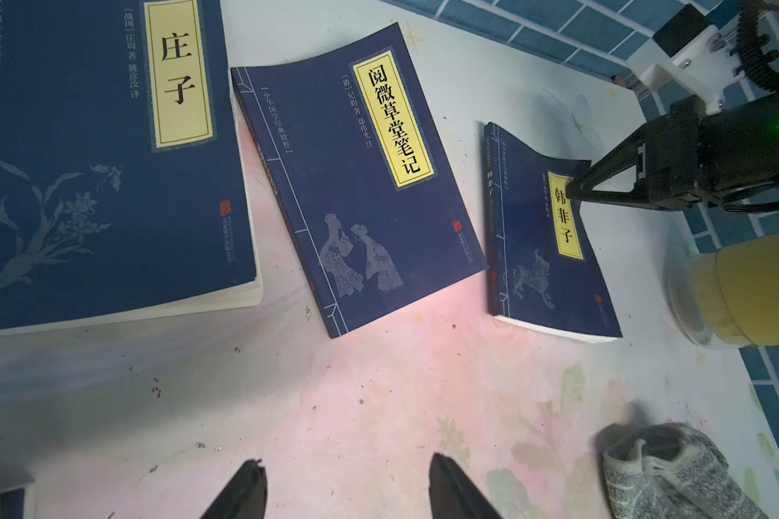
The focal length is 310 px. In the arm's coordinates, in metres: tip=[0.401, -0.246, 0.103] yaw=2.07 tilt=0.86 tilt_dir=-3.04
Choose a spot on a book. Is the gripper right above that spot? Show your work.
Book: at (540, 242)
Spot straight below the gripper: (284, 431)
Offset right in the image ≈ 0.226 m
Offset up in the image ≈ 0.140 m
Image right, in the arm's axes = (cos(yaw), sin(yaw)) = (cos(2.07), sin(2.07)) = (-0.479, 0.878)
Image up, in the arm's axes = (-sin(yaw), cos(yaw)) = (-0.878, -0.479)
Move = offset right × image right + offset up × image up = 0.226 × (-0.479, 0.878) + 0.140 × (-0.878, -0.479) = (-0.231, 0.131) m
New position = tip + move = (0.401, -0.246) + (-0.231, 0.131) = (0.170, -0.115) m
Distance to move = √((-0.231)² + 0.131²) = 0.266 m
Lined up (within 0.02 m)? 0.266 ≥ 0.02, so no
